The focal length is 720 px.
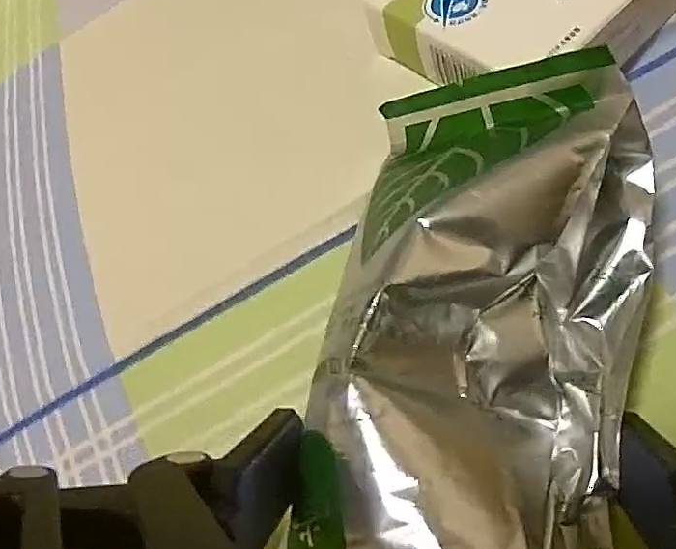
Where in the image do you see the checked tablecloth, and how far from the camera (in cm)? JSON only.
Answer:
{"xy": [176, 100], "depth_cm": 25.8}

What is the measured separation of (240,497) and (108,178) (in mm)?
166

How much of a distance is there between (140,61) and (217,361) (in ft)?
0.45

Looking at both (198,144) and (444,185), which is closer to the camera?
(444,185)

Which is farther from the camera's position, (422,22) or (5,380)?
(5,380)

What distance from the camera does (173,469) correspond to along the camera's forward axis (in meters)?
0.10

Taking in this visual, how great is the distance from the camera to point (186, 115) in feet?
0.83

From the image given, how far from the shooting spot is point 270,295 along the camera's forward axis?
0.680 feet

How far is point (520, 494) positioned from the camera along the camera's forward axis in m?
0.12

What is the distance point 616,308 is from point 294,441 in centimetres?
6.8

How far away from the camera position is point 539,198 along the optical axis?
13.7 centimetres

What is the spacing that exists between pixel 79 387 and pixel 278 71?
0.409 feet

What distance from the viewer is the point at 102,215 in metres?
0.24

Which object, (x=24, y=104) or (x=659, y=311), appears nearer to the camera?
(x=659, y=311)

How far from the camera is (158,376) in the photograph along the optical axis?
0.21 metres

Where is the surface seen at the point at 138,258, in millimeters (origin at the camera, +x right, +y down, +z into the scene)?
(-65, -5, 229)

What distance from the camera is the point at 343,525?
0.13 m

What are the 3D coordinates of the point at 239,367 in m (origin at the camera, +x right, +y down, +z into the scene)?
(-0.028, 0.026, 0.200)
